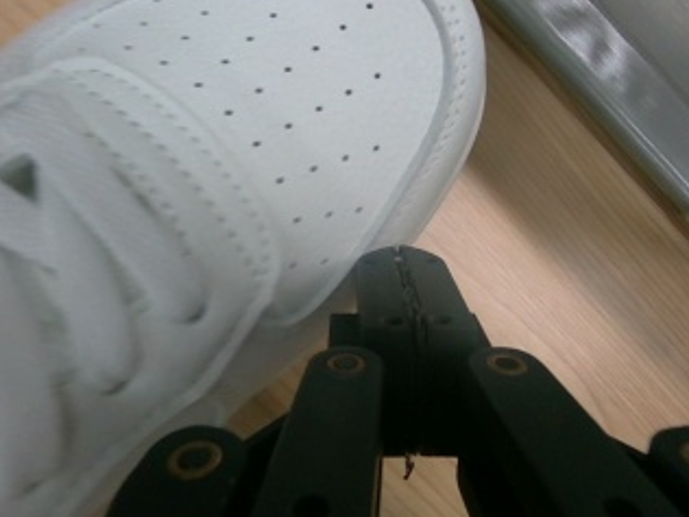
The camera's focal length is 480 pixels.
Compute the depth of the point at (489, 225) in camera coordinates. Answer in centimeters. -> about 15.7 cm
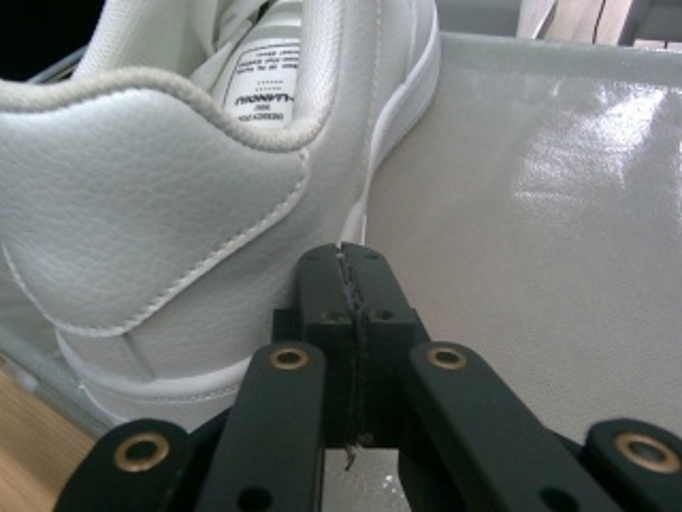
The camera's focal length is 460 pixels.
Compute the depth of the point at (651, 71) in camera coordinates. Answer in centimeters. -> about 22.6 cm
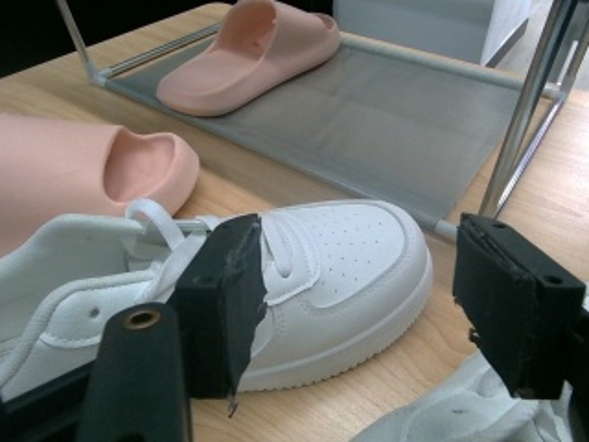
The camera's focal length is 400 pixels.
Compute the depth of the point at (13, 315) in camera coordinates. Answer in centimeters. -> about 21.9 cm
